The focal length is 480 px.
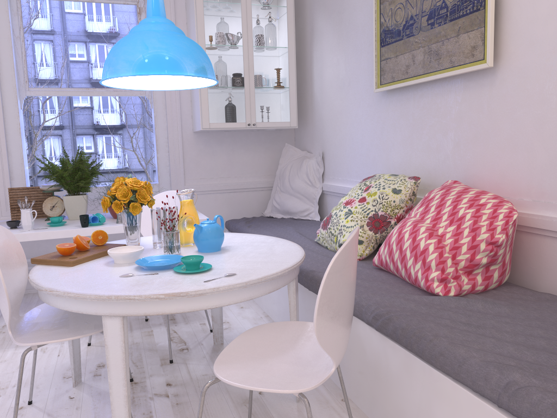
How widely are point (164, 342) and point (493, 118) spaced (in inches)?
81.8

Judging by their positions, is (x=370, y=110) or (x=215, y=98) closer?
(x=370, y=110)

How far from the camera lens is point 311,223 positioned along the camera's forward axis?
3769 millimetres

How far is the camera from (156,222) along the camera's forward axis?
2250mm

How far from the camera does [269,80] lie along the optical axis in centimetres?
394

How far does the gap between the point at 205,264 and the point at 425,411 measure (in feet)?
3.05

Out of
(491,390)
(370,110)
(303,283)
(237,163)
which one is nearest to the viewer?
(491,390)

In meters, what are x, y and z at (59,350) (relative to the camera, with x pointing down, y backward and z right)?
(0.79, -2.69, -1.22)

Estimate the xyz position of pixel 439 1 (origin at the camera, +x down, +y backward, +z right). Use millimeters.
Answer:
(-1016, -2362, 787)

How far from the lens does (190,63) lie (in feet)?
7.14

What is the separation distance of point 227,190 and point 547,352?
3263 mm

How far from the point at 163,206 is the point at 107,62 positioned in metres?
1.00

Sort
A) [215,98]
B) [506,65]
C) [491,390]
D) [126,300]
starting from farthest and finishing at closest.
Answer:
[215,98]
[506,65]
[126,300]
[491,390]

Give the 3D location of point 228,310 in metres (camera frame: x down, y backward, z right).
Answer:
(0.69, -3.26, -0.34)

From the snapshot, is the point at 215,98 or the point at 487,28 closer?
the point at 487,28

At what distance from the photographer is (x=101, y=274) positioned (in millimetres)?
1821

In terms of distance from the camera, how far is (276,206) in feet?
13.6

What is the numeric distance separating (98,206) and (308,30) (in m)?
2.27

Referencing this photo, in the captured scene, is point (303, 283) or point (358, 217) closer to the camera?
point (303, 283)

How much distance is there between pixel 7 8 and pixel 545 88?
12.2 feet

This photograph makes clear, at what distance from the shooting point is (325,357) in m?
1.51

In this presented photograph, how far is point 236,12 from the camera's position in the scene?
12.4 ft

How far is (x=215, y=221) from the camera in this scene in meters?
2.21
